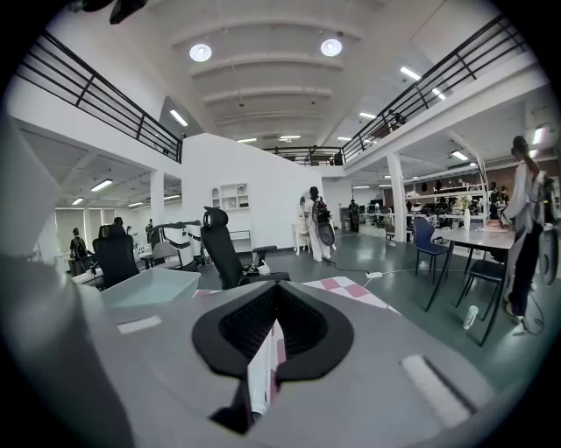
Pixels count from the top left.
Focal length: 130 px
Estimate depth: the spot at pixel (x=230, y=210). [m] Roughly 3.370 m
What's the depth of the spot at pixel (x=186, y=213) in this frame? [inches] Roughly 132.1 in
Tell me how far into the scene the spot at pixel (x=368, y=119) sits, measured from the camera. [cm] Roughly 525.7 cm
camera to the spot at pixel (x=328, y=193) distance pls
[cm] Roughly 651.5 cm
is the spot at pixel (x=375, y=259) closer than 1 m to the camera No
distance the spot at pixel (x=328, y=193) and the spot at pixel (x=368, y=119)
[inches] Roughly 189.3 in
